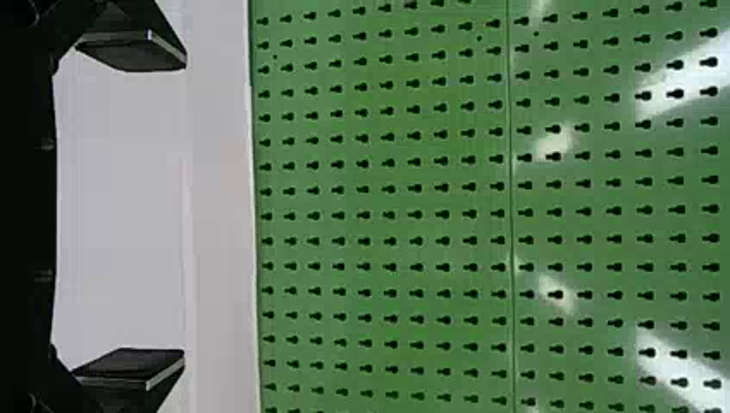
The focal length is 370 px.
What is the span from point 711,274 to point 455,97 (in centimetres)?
50.4

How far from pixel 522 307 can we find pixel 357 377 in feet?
1.065

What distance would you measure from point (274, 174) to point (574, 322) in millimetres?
590

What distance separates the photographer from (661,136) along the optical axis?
0.598m

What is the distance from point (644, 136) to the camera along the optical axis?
1.976ft

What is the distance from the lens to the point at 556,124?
622 mm

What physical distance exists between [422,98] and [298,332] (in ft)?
1.593

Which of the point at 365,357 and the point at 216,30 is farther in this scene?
the point at 365,357

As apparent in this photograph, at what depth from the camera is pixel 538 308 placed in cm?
63.7

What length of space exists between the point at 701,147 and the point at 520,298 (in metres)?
0.375

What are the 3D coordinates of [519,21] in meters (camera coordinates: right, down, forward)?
(0.262, -0.325, 0.634)

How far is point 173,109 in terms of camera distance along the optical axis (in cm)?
50.9

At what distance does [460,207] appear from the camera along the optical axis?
25.56 inches

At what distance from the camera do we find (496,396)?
2.139 ft

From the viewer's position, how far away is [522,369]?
64.4 cm

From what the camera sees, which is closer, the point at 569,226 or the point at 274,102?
the point at 569,226

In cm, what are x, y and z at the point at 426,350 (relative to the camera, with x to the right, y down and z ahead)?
(10.6, 25.1, 66.4)

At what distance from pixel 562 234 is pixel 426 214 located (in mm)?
231

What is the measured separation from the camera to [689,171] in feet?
1.946

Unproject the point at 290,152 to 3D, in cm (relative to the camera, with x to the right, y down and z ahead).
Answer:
(-14.3, -10.7, 69.2)
